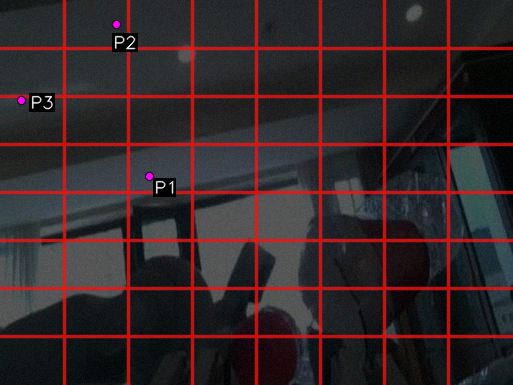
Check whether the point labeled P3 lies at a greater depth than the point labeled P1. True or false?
False
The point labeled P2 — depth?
2.19m
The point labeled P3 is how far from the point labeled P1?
1.05m
